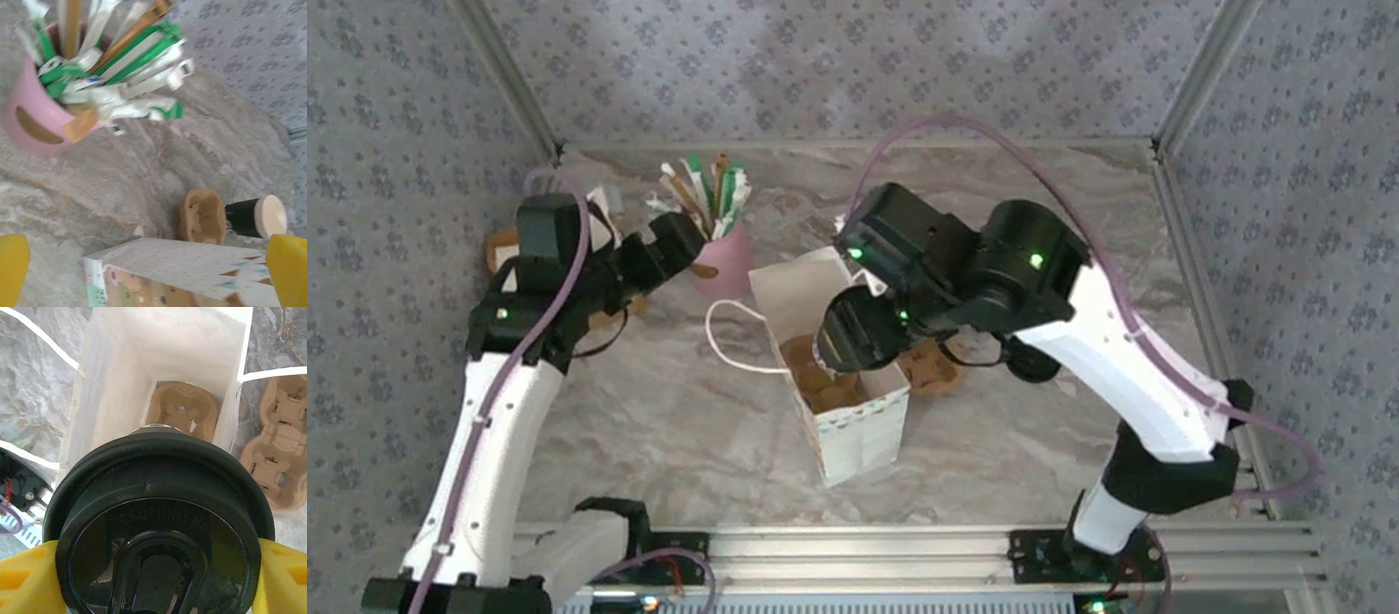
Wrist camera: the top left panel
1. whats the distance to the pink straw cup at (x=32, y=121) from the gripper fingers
approximately 0.209 meters
